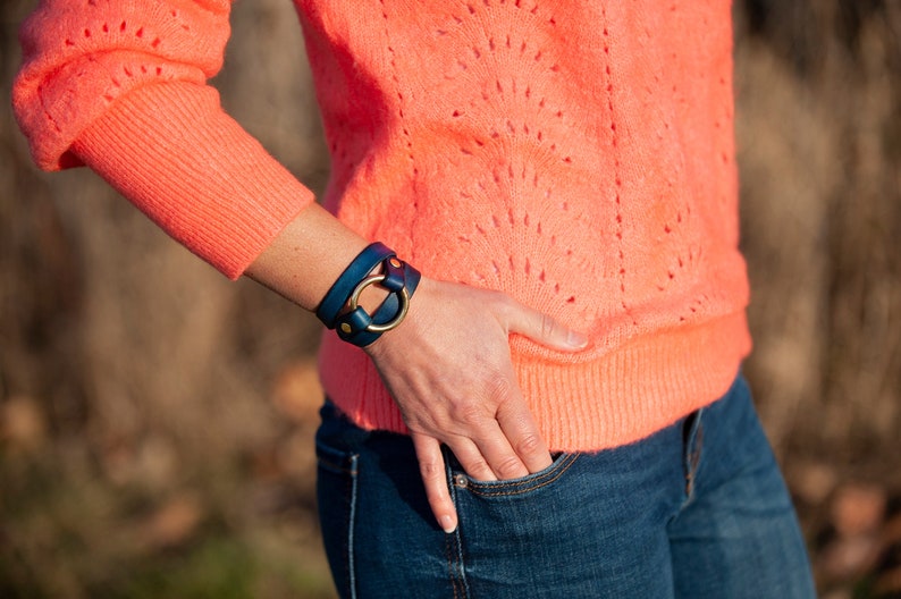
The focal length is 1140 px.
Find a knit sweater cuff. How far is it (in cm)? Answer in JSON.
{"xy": [194, 171], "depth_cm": 73.8}
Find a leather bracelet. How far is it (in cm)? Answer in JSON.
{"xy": [355, 286], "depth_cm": 74.5}
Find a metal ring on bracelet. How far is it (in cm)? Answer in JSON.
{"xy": [372, 325], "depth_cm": 74.6}
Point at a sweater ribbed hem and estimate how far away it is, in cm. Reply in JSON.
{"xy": [578, 389], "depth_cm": 79.7}
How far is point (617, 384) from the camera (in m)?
0.81
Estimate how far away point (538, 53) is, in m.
0.78
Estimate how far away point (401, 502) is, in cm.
80.6
